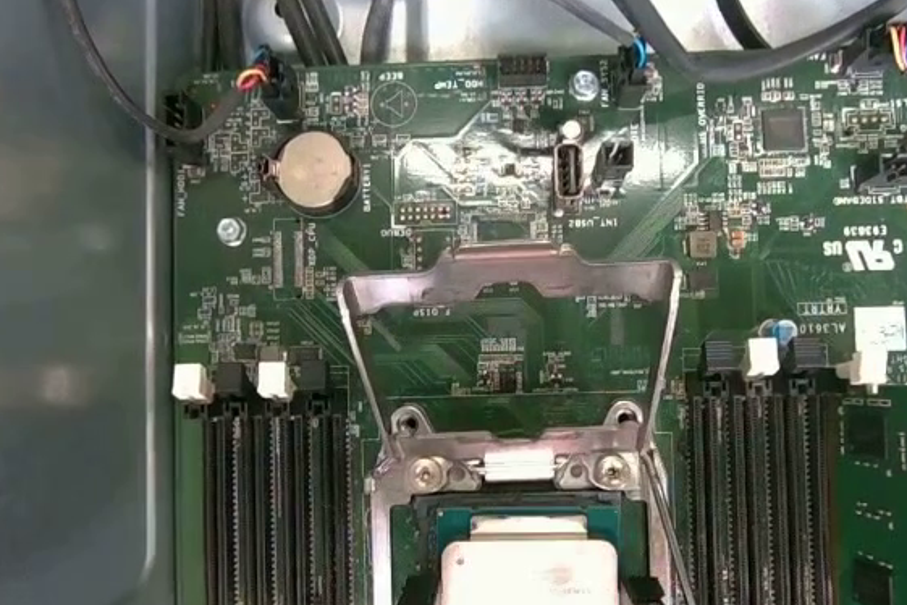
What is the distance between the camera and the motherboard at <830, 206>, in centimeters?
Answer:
About 16.6 centimeters.
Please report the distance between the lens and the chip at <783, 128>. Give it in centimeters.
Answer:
About 16.7 centimeters.
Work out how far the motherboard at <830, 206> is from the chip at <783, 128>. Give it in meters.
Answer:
About 0.024 meters.
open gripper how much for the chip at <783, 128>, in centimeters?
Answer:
About 1.1 centimeters.
